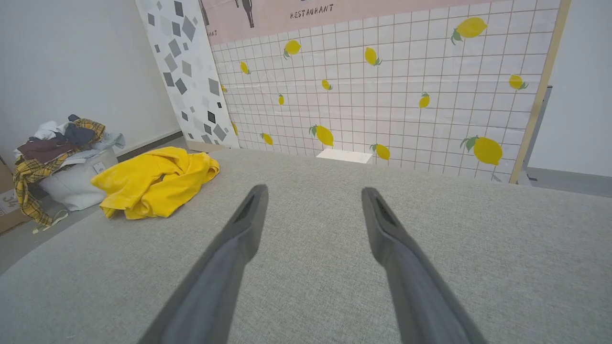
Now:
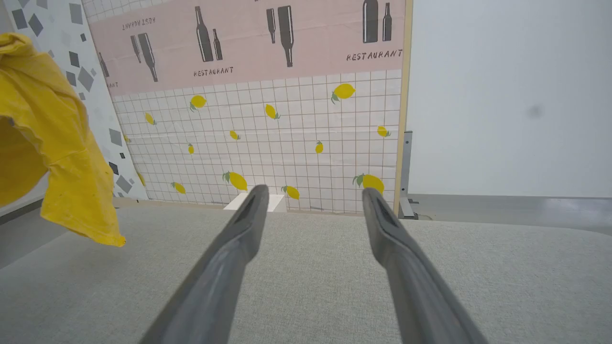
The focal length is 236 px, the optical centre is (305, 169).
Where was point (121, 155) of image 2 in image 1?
[218, 104]
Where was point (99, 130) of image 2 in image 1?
[200, 80]
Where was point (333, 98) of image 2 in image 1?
[455, 37]
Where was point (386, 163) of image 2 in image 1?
[512, 124]
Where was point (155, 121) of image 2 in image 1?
[249, 70]
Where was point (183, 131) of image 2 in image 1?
[275, 80]
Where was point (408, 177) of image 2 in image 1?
[532, 147]
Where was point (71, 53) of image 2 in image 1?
[175, 3]
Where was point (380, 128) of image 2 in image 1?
[514, 77]
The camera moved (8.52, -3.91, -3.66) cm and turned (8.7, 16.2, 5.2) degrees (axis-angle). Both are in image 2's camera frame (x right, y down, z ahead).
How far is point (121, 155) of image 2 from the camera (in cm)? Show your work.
Match in image 1: (218, 104)
Lens distortion: small
With the camera's turn undone = (218, 104) rotated by (-8.7, -16.2, -5.2) degrees = (130, 146)
Shift in x = 130 - 121 = 9 px, too small to triangulate
Depth by eye ≈ 114.4 cm
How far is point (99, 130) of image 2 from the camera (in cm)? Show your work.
Match in image 1: (200, 80)
Lens distortion: small
With the camera's turn undone = (200, 80) rotated by (-8.7, -16.2, -5.2) degrees = (106, 121)
Shift in y = 121 - 130 = -9 px, too small to triangulate
Depth by eye ≈ 111.5 cm
